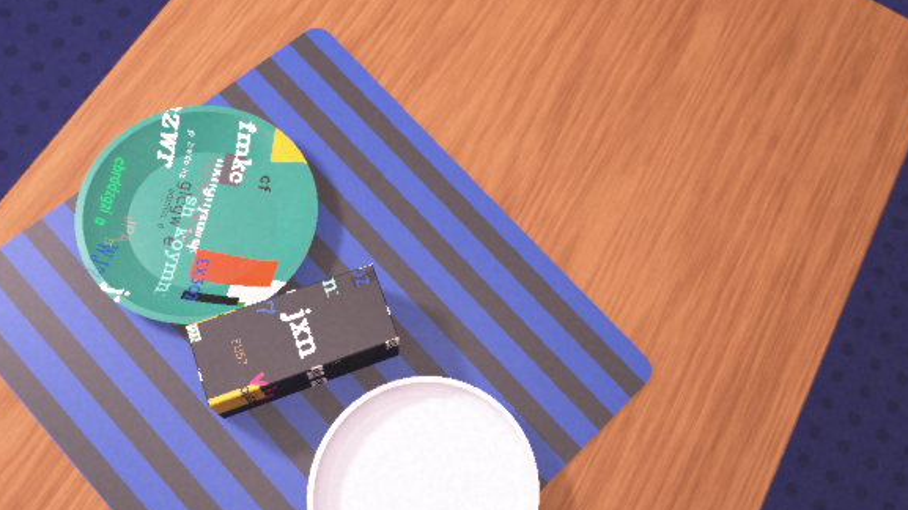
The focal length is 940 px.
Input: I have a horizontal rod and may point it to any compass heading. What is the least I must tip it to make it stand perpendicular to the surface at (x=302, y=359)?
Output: Around 90°.
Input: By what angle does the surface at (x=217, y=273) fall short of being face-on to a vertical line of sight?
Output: Around 0°.
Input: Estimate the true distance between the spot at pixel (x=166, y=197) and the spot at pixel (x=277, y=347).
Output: Around 15 cm.
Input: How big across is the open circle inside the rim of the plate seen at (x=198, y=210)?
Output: Around 15 cm.
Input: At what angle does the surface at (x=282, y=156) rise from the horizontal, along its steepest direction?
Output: Around 37°.
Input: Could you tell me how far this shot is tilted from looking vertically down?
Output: Around 18°.
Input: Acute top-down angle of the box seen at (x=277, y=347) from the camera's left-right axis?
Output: Around 20°.
